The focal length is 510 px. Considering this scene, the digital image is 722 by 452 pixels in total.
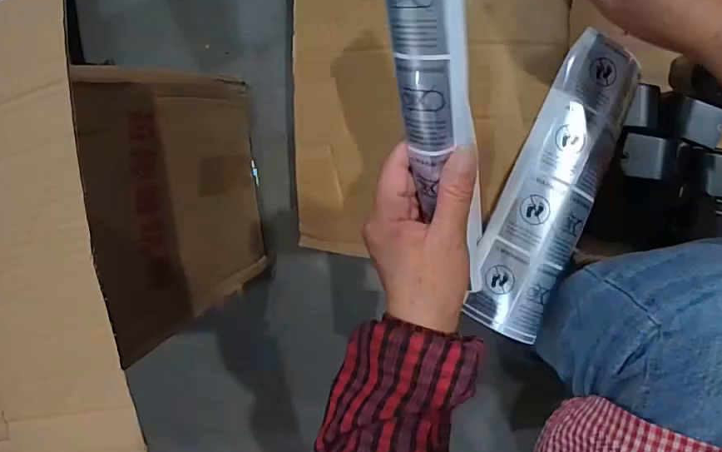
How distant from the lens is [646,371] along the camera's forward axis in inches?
10.39

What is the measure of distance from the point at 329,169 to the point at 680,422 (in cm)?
36.7

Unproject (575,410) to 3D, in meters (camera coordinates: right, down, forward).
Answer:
(0.152, 0.133, 0.327)

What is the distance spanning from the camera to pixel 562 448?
12.73 inches

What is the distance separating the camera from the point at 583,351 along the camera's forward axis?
335 millimetres

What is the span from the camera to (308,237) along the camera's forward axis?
1.685ft

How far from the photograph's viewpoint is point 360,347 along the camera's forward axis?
1.067ft

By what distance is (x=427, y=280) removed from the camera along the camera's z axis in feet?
0.983

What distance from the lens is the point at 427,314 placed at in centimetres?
30.3

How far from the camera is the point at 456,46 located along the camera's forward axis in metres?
0.260

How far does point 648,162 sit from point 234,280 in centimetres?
53.2

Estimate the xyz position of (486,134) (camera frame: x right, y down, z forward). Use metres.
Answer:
(0.097, -0.074, 0.393)

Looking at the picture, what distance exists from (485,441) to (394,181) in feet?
1.932

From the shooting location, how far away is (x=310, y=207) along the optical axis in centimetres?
50.5

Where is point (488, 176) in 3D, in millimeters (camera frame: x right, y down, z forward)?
(100, -40, 396)

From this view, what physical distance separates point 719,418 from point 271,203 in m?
0.631
